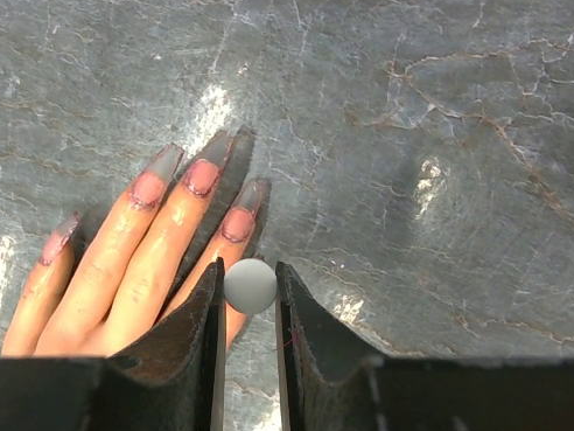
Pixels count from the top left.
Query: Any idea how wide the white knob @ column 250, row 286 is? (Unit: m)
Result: 0.017 m
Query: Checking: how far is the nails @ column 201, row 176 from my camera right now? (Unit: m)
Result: 0.156 m
